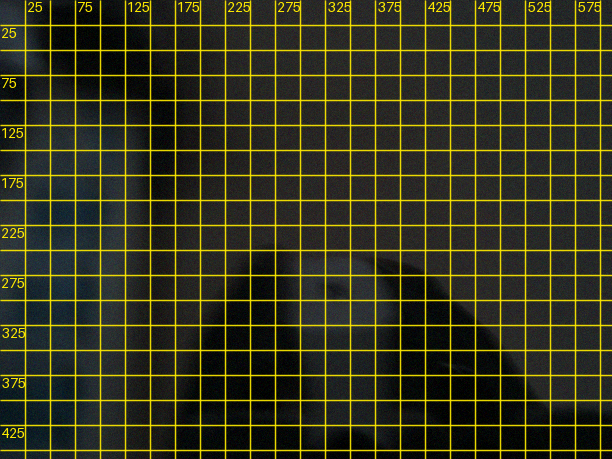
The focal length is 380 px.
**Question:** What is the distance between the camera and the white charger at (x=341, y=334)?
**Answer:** 3 inches

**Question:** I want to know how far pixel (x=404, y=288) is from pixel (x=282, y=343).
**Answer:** 1 inch

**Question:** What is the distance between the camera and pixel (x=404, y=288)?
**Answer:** 3 inches

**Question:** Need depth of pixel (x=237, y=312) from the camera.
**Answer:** 3 inches

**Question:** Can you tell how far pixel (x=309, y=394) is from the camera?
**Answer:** 3 inches

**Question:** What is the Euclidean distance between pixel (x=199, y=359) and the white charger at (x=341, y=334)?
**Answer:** 1 inch

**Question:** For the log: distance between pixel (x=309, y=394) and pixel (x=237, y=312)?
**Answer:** 1 inch

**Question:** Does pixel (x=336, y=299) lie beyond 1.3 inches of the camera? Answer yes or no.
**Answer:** yes

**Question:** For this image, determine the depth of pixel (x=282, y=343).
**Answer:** 3 inches

